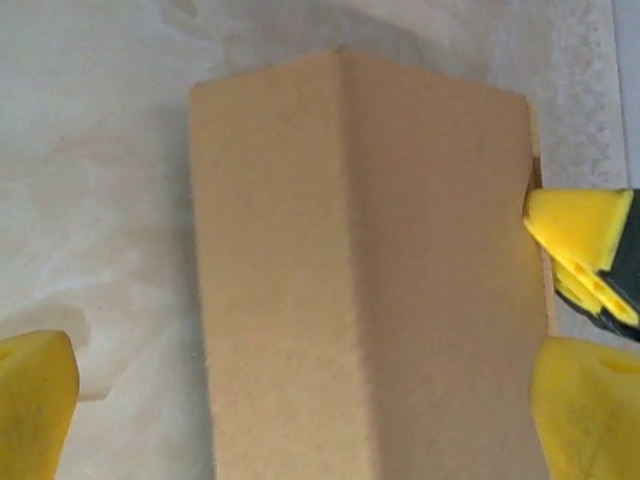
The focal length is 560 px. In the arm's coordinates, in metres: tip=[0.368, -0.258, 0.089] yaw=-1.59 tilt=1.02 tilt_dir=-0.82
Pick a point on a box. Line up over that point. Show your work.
Box: at (375, 307)
Going straight down, the gripper lands at: (87, 327)
Gap right in the picture ≈ 0.038 m
Gap up in the picture ≈ 0.007 m
Picture right, in the arm's axes = (cos(yaw), sin(yaw)) = (cos(-1.59), sin(-1.59)) = (-0.019, -1.000)
Picture up, in the arm's axes = (-sin(yaw), cos(yaw)) = (1.000, -0.019)
Move = gap right × picture right + gap up × picture up = 0.038 × (-0.019, -1.000) + 0.007 × (1.000, -0.019) = (0.006, -0.038) m
New position = tip + move = (0.368, -0.258) + (0.006, -0.038) = (0.374, -0.296) m
Distance to move = √(0.006² + (-0.038)²) = 0.038 m
Lined up already (within 0.02 m)? 0.038 ≥ 0.02, so no
